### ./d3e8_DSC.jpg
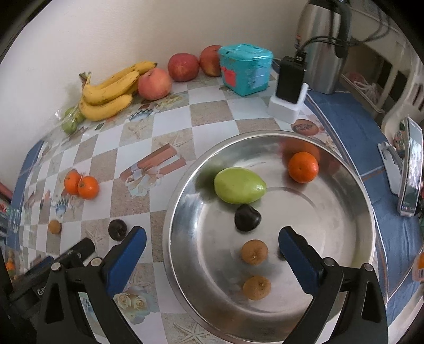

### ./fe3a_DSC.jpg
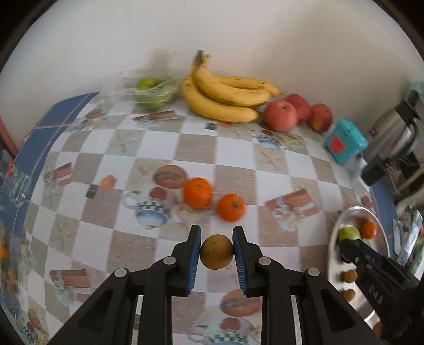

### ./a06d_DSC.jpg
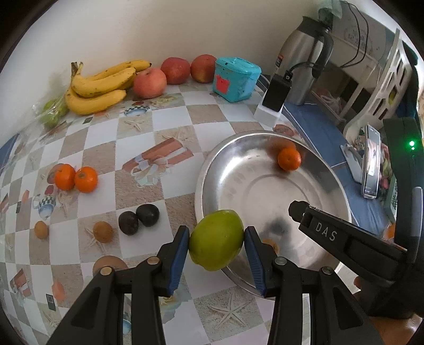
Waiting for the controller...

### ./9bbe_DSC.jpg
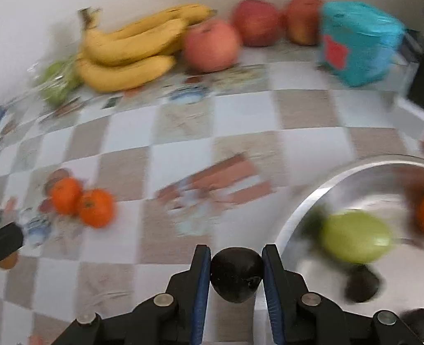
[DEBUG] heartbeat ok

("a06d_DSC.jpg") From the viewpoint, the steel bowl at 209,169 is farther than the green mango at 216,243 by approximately 3.4 inches.
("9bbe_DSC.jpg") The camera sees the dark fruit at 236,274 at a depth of 4.2 inches.
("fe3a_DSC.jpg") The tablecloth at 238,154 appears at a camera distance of 10.7 inches.
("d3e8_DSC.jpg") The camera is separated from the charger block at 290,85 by 7.1 inches.
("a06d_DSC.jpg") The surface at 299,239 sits 7.7 inches from the camera.
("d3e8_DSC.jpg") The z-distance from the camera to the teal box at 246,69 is 8.4 inches.
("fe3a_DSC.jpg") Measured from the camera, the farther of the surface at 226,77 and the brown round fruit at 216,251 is the surface at 226,77.
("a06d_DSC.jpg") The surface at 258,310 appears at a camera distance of 5.7 inches.
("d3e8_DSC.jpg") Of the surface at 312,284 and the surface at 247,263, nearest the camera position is the surface at 312,284.
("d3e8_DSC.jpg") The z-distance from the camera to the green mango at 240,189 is 6.1 inches.
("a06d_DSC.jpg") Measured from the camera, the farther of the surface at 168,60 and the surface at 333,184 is the surface at 168,60.
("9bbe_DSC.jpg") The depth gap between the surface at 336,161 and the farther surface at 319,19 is 2.6 inches.
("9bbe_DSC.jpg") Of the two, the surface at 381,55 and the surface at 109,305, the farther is the surface at 381,55.
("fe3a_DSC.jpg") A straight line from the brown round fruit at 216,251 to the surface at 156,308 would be 2.6 inches long.
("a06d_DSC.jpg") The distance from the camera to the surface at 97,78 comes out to 9.1 inches.
